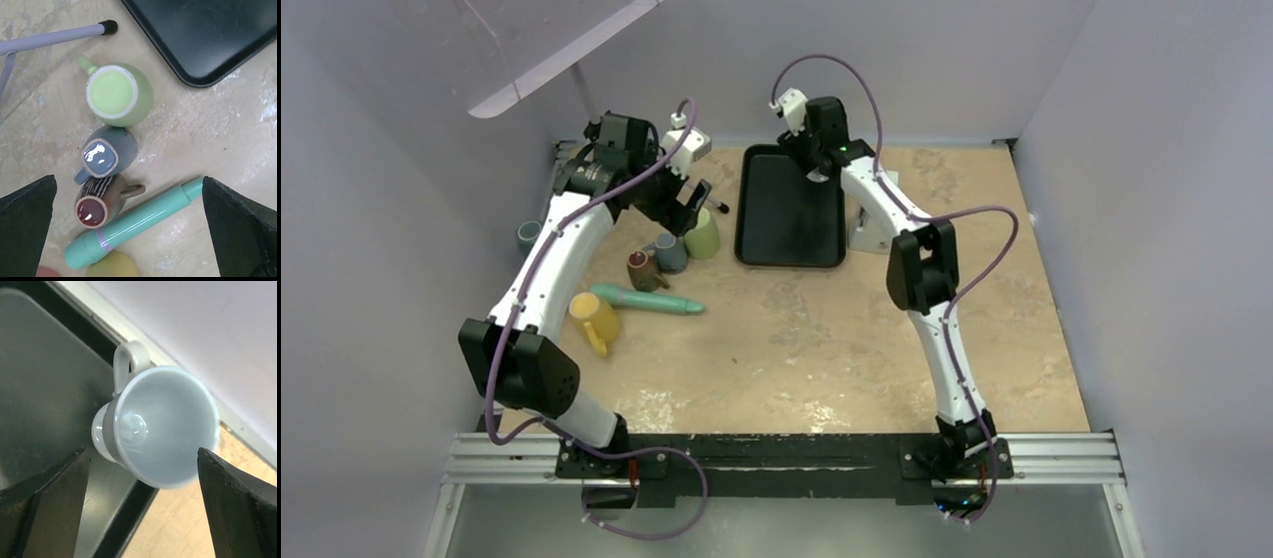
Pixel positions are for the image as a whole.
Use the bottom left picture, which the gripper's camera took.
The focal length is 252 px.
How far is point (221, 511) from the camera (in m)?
0.10
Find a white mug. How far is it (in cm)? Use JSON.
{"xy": [159, 425], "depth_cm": 22.3}
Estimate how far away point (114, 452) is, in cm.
17.5
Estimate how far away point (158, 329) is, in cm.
27.7
